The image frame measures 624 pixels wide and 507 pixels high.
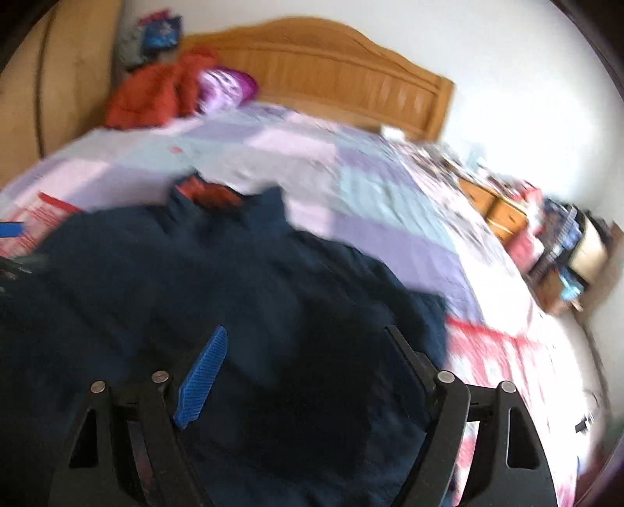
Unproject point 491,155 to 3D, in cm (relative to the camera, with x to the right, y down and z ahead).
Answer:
(143.7, -82.4, 129.7)

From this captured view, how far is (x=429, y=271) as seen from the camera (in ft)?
1.278

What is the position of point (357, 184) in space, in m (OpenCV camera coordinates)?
(0.136, -0.205, 0.599)

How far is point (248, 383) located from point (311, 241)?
191 mm

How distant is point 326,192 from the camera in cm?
51.7

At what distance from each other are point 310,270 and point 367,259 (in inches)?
3.39

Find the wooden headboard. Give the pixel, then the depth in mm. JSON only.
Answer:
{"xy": [332, 70], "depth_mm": 1149}

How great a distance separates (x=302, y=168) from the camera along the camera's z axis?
59.8 centimetres

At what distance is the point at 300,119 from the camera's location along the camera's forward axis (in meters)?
1.163

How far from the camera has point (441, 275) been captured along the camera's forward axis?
389mm

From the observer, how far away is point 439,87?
3.516 ft

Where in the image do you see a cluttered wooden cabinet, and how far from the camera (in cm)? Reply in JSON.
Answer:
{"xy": [503, 211], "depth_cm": 124.0}

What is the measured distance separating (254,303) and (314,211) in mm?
284

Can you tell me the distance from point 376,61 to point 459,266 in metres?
1.420

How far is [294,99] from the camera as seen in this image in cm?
130.2

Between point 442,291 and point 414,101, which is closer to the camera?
point 442,291

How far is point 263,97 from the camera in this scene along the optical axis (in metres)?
1.308

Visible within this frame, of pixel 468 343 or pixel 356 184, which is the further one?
pixel 356 184

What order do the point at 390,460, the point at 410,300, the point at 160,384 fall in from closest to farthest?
the point at 160,384, the point at 390,460, the point at 410,300
